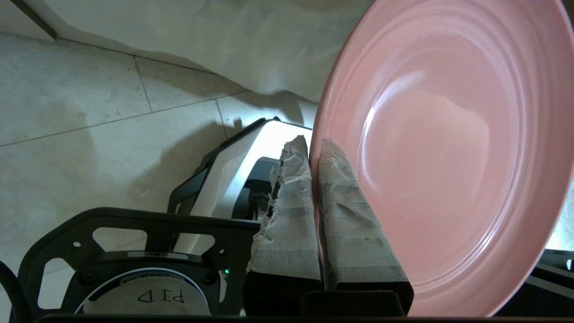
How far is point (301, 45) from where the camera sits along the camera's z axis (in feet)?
1.595

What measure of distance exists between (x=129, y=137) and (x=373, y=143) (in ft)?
2.601

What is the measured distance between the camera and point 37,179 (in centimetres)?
72.0

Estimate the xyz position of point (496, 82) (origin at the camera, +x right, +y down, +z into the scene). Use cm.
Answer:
(12.5, -5.0, 17.4)

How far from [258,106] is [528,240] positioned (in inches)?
31.59

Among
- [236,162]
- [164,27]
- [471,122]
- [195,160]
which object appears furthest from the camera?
[195,160]

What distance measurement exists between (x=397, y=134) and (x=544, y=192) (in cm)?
11.5

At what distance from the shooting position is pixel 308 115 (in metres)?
0.982

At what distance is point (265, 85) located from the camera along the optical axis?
0.604 metres

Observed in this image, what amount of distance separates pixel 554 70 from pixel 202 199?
2.044ft

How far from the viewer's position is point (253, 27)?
1.462 feet

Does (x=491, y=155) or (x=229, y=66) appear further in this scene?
(x=229, y=66)

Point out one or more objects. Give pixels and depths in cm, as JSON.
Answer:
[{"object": "small round pink plastic plate", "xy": [448, 152], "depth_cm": 17.6}]

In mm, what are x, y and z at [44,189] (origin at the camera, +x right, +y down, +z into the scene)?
(-618, 58, 727)

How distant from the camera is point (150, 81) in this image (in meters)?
0.788

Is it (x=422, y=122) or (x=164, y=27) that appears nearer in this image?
(x=422, y=122)

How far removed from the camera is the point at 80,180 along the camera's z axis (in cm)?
75.4

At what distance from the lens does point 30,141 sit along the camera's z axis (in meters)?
0.705
